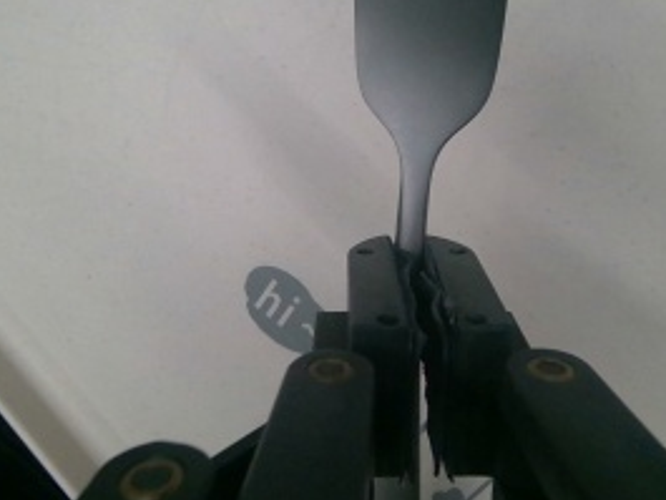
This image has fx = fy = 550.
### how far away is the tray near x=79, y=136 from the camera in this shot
183 millimetres

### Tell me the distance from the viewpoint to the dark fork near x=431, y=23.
90 millimetres

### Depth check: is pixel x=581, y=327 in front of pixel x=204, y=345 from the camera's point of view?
yes

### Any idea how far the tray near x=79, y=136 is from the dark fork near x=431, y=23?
137 millimetres

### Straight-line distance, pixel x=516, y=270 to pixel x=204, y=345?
96 millimetres

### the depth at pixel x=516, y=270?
149 millimetres

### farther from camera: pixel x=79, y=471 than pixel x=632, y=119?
yes

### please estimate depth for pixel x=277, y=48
166 millimetres

